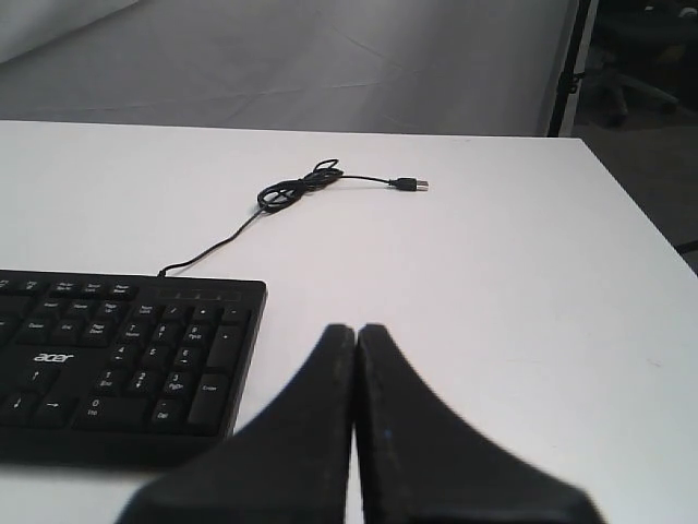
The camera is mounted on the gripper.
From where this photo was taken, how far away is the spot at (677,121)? 3066mm
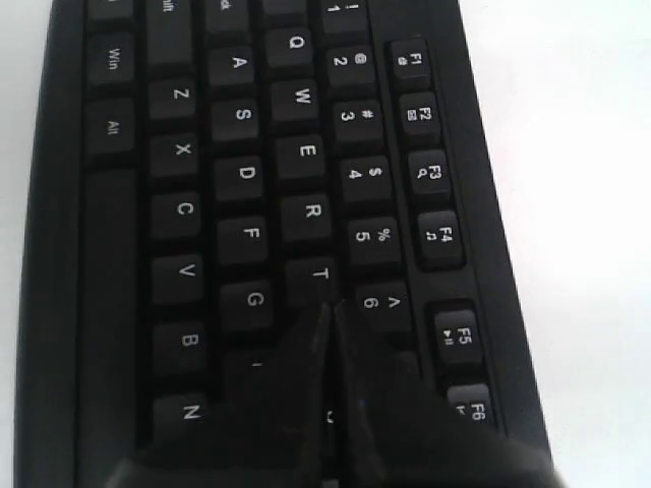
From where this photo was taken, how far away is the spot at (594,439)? 148mm
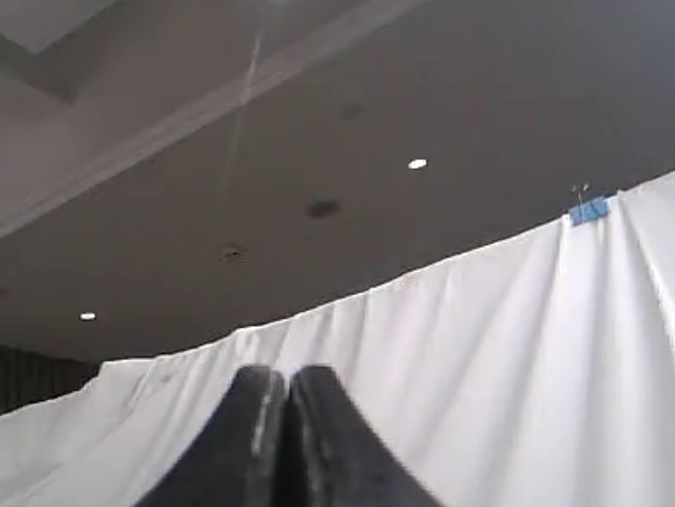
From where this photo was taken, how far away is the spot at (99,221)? 2933mm
